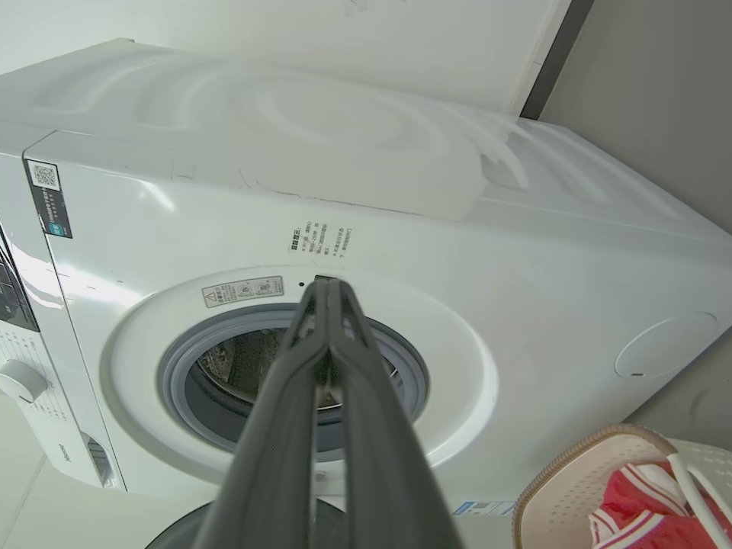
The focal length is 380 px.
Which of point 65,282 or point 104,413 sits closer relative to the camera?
point 65,282

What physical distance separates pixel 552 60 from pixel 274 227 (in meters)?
0.771

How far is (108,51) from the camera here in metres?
0.475

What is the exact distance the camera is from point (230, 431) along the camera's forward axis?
544 millimetres

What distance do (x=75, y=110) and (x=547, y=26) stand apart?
81.6 cm

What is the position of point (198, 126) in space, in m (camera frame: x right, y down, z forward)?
(-0.158, -0.140, 0.339)

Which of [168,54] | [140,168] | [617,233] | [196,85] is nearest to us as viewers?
[140,168]

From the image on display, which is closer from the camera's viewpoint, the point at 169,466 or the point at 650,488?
the point at 650,488

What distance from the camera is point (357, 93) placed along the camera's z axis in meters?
0.619

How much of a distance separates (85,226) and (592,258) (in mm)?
430

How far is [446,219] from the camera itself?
0.313 m

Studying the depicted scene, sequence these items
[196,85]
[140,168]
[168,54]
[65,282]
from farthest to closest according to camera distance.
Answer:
[168,54]
[196,85]
[65,282]
[140,168]

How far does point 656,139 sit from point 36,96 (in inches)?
30.64

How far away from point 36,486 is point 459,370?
1169 mm

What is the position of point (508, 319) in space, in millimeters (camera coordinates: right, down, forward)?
(139, 44, 387)

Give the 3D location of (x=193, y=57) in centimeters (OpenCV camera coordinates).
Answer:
(-26.6, -33.6, 54.6)

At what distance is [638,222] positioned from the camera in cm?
41.5

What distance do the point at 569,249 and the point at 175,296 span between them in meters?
0.361

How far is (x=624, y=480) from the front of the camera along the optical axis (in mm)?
459

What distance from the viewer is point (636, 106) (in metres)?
0.622

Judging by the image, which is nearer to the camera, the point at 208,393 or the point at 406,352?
the point at 406,352

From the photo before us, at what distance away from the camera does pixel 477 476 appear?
613mm

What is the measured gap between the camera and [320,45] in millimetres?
718
